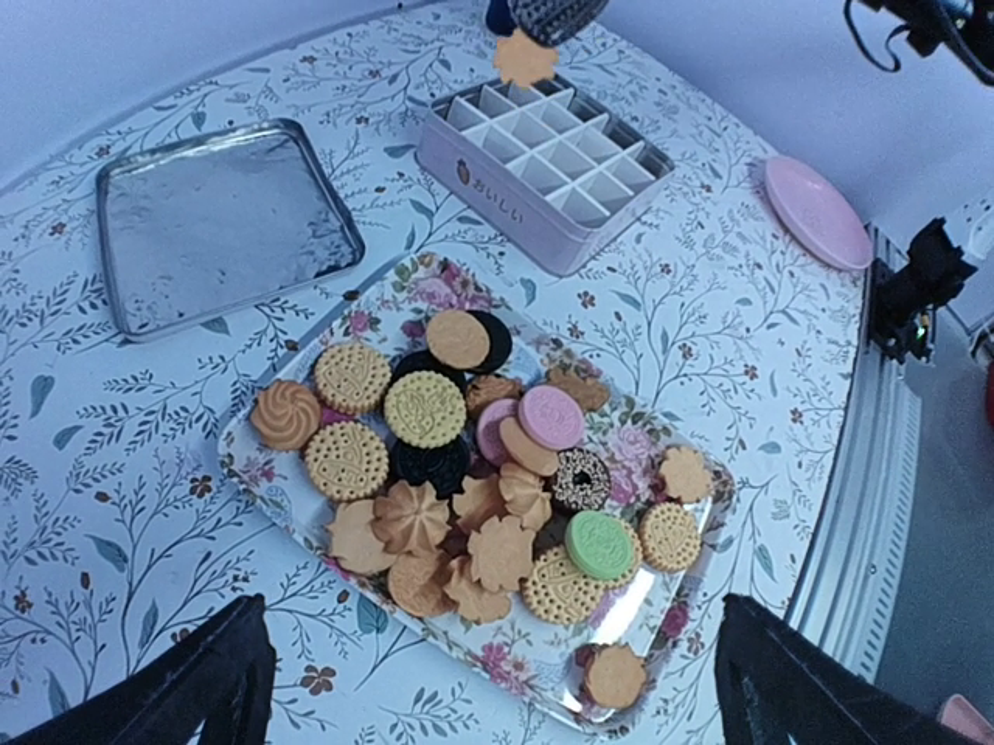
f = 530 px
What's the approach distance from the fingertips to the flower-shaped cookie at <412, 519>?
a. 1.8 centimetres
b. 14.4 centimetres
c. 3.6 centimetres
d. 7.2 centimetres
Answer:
b
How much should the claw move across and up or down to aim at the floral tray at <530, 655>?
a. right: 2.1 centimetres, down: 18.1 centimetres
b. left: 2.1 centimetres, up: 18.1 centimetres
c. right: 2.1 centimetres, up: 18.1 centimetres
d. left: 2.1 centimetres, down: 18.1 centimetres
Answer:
a
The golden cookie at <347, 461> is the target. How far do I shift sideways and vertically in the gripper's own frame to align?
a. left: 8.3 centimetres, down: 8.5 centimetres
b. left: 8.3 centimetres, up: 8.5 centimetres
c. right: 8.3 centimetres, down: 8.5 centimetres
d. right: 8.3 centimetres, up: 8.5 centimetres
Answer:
a
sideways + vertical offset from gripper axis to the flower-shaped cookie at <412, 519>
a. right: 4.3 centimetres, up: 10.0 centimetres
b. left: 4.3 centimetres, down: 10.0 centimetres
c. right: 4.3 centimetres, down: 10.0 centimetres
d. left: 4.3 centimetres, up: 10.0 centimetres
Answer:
b
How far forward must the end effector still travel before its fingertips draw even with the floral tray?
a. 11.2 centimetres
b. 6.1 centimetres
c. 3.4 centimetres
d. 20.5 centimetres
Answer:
a
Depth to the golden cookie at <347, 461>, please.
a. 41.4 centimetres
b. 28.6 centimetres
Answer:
b
